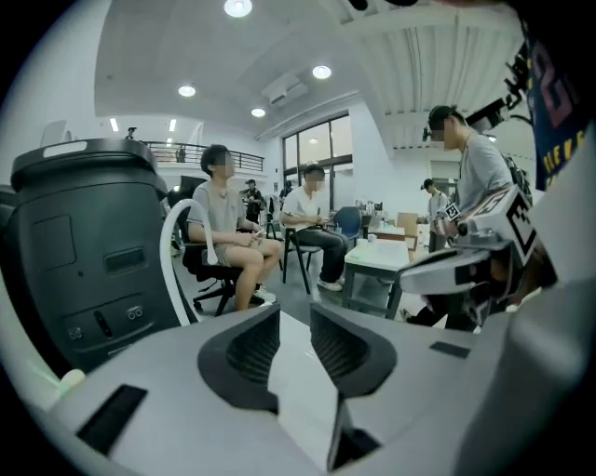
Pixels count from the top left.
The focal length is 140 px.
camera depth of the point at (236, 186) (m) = 5.49
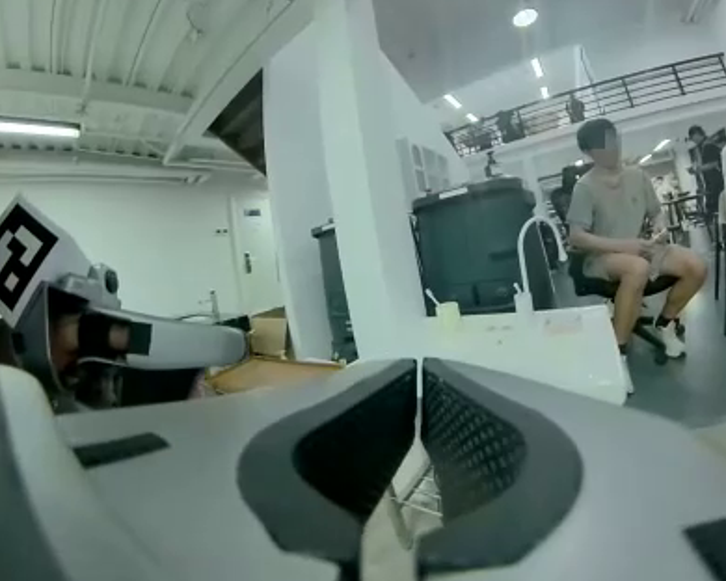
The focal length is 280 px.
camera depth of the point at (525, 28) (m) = 3.23
